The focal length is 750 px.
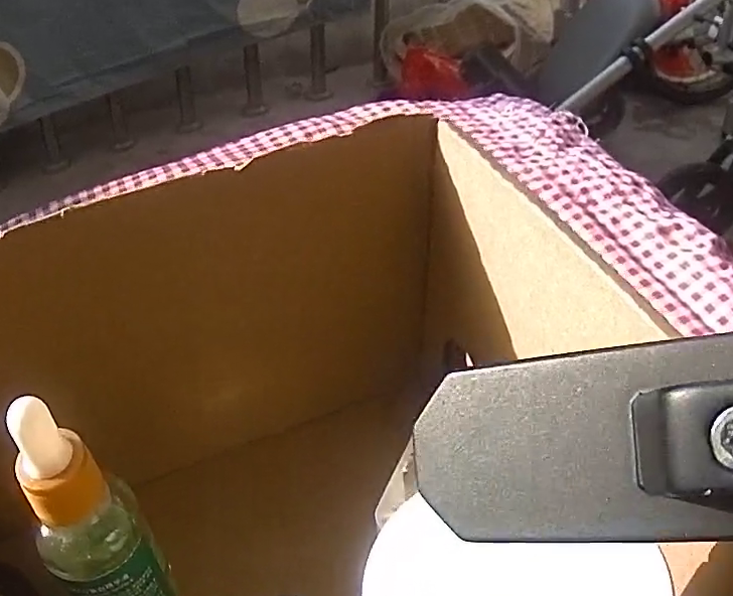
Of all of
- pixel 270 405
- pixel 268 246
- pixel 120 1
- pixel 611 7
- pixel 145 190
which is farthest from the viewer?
pixel 120 1

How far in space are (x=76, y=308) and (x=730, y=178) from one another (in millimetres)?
1074

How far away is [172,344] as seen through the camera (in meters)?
0.24

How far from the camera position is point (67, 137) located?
142.6 cm

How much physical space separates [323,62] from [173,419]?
4.704 feet

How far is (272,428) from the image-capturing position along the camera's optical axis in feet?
0.92

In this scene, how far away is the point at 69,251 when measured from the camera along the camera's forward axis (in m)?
0.21

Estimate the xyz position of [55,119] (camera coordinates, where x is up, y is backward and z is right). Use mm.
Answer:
(367, -1386, -614)

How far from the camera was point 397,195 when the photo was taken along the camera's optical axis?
249 millimetres

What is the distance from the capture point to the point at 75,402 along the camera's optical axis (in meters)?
0.23

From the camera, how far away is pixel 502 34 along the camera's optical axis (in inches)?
54.15

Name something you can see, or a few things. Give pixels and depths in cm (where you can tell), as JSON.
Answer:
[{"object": "green dropper bottle", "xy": [100, 539]}, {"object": "open cardboard box", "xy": [253, 297], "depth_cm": 24.5}]

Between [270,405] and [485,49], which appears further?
[485,49]

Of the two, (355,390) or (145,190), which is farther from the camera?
(355,390)

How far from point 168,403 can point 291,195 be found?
0.08 meters

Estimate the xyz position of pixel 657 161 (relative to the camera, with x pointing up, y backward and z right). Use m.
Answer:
(0.272, -1.351, 0.535)

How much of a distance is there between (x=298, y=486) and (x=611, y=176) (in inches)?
9.78

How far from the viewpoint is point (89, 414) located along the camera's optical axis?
0.24m
